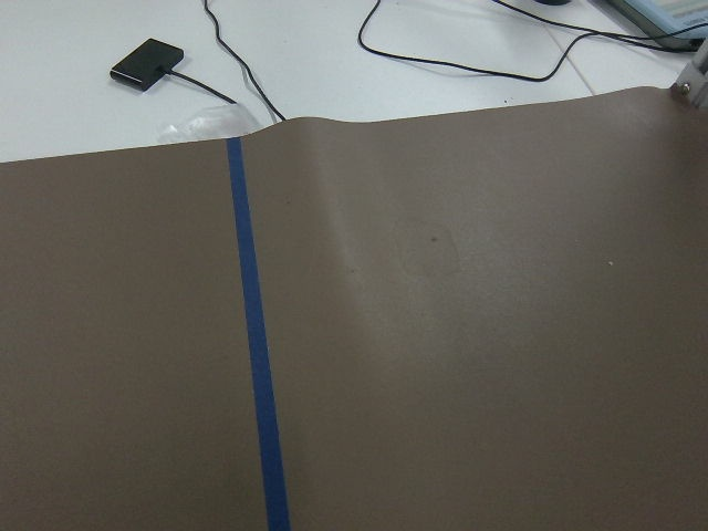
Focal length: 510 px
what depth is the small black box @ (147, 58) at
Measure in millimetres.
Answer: 572 mm or so.
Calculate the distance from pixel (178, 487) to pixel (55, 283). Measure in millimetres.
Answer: It's about 146 mm.
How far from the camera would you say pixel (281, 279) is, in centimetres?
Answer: I'd say 31.5 cm.
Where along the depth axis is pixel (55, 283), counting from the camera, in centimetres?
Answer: Somewhere near 30.7 cm.
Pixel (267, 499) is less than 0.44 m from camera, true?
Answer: Yep
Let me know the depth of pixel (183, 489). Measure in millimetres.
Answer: 249 mm from the camera.
